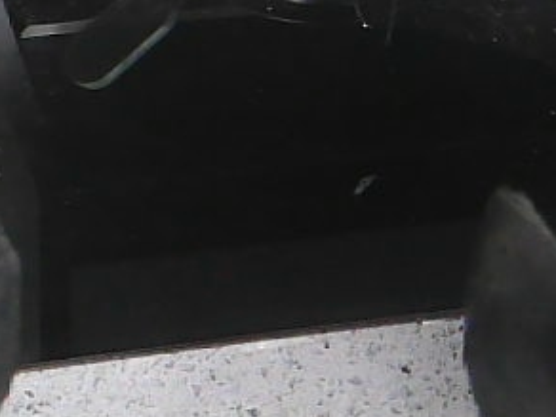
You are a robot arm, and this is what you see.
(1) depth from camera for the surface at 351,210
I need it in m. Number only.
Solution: 0.312
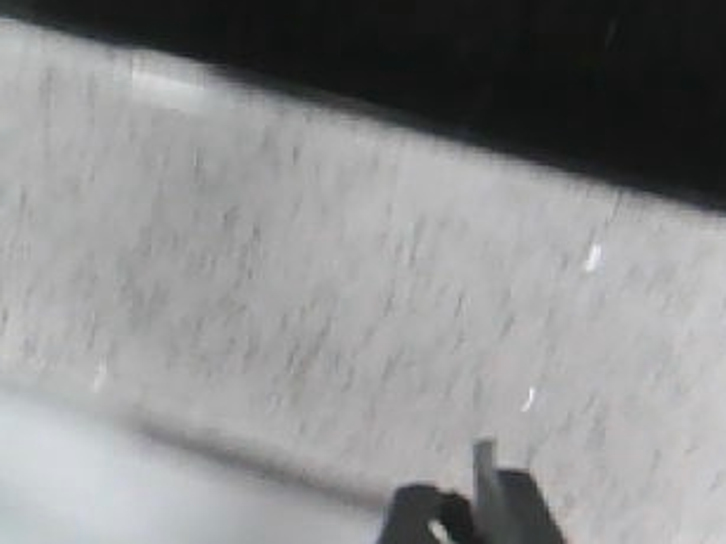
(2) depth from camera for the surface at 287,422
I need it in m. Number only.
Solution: 0.268
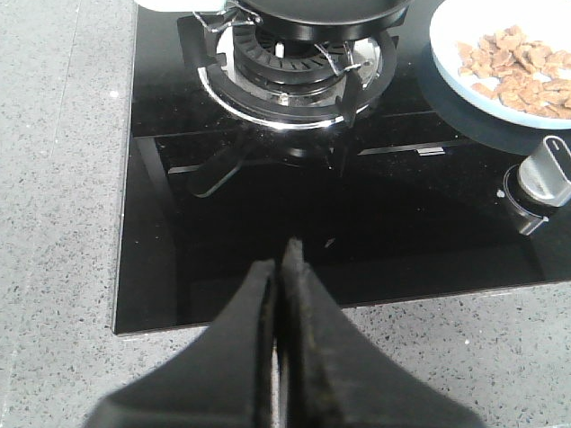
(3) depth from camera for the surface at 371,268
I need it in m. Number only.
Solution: 0.308
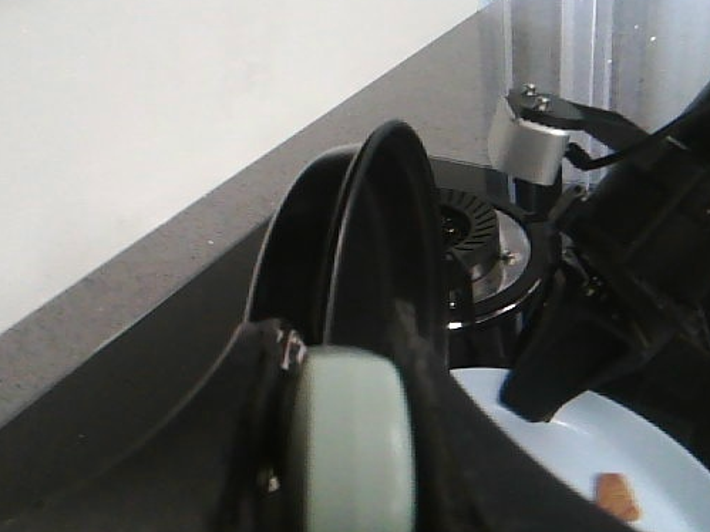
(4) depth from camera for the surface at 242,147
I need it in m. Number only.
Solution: 0.733
